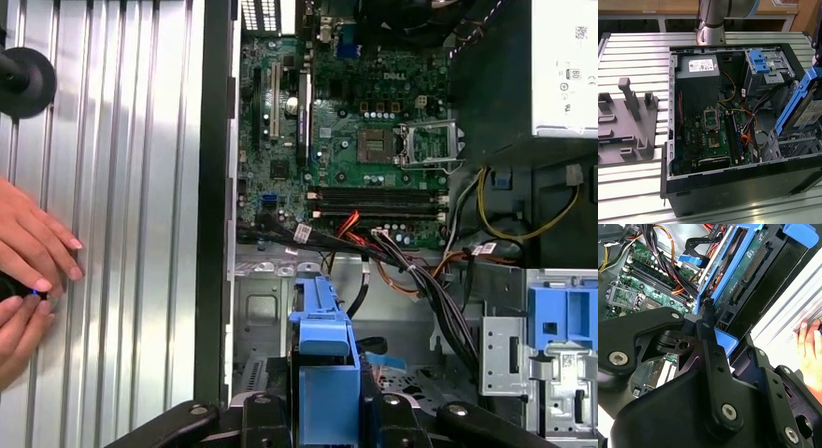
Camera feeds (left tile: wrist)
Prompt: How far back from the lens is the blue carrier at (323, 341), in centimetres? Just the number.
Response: 12.5

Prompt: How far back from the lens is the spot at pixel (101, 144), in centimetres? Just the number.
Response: 43.8

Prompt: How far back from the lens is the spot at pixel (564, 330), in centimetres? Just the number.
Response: 27.4

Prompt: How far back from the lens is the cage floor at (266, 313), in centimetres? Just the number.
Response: 43.2

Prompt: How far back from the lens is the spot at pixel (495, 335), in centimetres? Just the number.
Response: 28.2

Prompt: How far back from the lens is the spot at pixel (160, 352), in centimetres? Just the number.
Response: 43.3

